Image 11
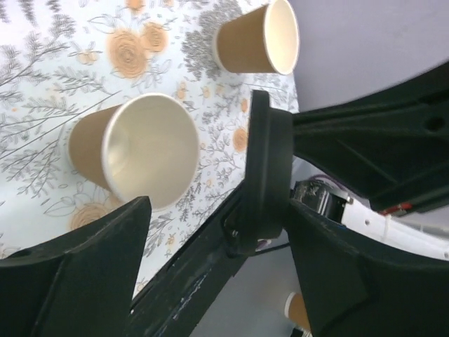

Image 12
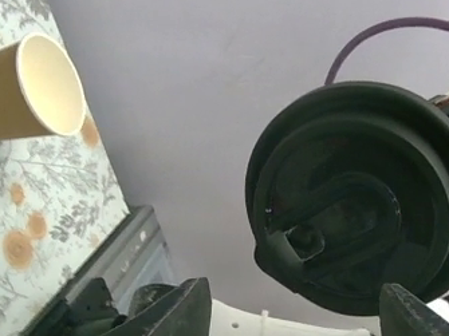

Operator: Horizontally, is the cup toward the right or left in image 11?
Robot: left
